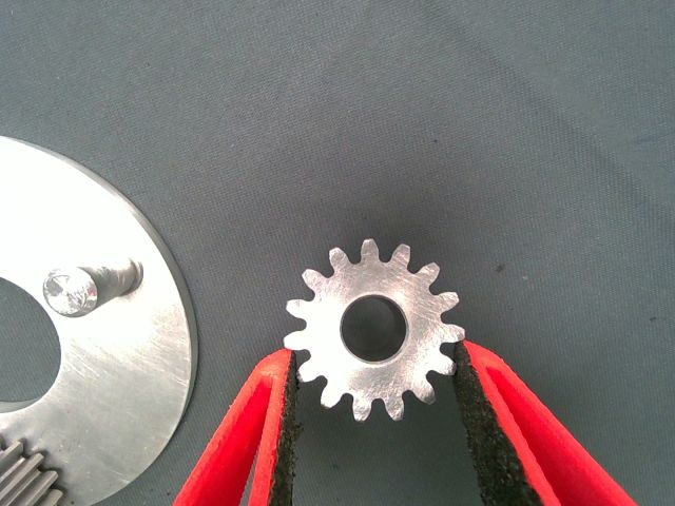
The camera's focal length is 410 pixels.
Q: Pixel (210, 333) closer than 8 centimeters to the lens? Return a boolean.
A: False
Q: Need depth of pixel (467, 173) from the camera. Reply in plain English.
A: The depth of pixel (467, 173) is 13.1 centimeters.
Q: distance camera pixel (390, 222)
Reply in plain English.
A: The range from the camera to pixel (390, 222) is 13.4 centimeters.
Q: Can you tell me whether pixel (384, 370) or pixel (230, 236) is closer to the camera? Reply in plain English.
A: Measured from the camera, the closer of pixel (384, 370) and pixel (230, 236) is pixel (384, 370).
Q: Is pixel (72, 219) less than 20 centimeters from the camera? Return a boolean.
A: True
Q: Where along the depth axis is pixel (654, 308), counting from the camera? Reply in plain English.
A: The estimated depth of pixel (654, 308) from the camera is 14.2 centimeters.
